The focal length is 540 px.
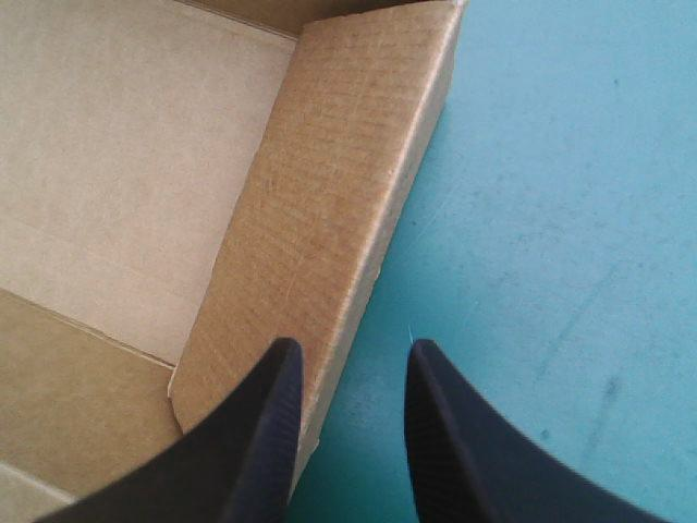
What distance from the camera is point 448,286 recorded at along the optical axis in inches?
10.26

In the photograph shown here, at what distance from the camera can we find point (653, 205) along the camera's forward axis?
25.0 centimetres

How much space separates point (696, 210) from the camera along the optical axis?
247mm

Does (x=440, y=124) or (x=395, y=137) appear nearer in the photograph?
(x=395, y=137)

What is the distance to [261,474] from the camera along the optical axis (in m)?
0.076

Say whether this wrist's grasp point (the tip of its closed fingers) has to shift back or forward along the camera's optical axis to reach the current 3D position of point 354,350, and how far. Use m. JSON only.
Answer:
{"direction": "forward", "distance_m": 0.143}

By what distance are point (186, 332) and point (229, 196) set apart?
0.073 meters

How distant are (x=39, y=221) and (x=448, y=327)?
8.68 inches

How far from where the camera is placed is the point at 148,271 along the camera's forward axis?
0.281 metres

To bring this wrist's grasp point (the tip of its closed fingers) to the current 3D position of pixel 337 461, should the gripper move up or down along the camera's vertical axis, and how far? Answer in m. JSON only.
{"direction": "down", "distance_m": 0.078}

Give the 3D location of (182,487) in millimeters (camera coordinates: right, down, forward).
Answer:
(-20, 30, 65)

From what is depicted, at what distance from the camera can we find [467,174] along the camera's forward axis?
26.2 cm

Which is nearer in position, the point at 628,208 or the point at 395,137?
the point at 395,137

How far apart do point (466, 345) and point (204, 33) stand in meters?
0.205

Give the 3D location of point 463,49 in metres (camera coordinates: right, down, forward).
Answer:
(0.057, -0.091, 0.265)

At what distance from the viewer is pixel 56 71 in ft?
0.948

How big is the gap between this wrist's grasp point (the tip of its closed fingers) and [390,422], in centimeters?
15.2

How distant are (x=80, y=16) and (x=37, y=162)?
8.1 centimetres

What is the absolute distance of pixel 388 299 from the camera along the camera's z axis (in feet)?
0.867

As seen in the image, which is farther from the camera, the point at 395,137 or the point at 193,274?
the point at 193,274

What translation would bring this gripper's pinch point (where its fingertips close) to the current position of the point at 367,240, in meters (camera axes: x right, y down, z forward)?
(0.004, -0.031, 0.031)

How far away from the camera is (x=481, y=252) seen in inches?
10.20

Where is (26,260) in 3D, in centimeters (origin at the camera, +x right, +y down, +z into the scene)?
(-17.1, 1.3, 28.9)

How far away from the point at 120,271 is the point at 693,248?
0.913 ft

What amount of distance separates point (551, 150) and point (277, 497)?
8.47 inches
